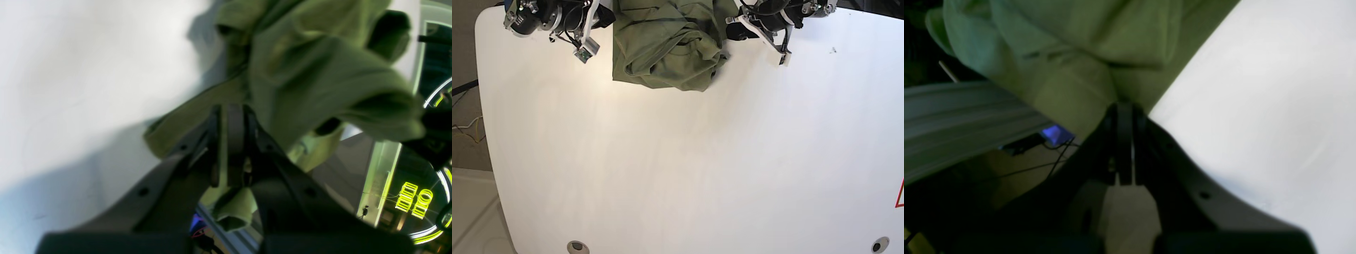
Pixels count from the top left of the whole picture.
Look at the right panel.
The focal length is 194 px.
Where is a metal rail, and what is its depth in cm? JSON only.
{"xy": [957, 105], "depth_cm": 17.9}
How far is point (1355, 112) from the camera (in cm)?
12.3
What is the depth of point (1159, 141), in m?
0.085
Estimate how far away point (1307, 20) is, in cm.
11.8
